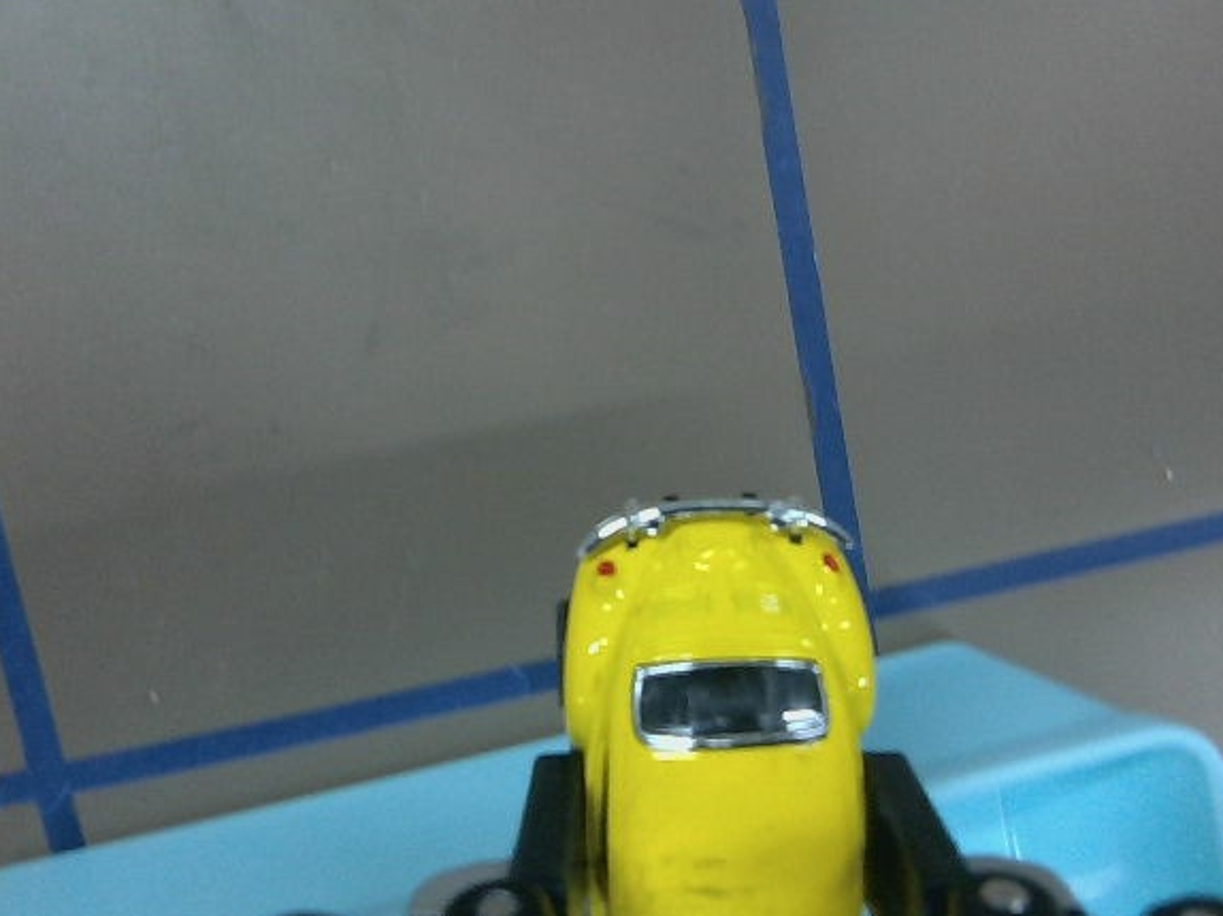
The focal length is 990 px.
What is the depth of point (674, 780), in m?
0.131
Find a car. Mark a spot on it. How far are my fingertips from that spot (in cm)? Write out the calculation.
Where the fingertips would meet: at (718, 810), depth ≈ 16.0 cm
Car: at (714, 644), depth ≈ 13.9 cm
Forward = object depth − fingertip depth = 13.9 − 16.0 = -2.1 cm
Right of the fingertips ≈ -0.2 cm
Down from the fingertips ≈ -3.1 cm
Total distance = √(forward² + right² + down²) = √((-2.1)² + (-0.2)² + (-3.1)²) = 3.7 cm
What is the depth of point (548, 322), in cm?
28.5
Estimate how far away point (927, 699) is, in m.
0.253
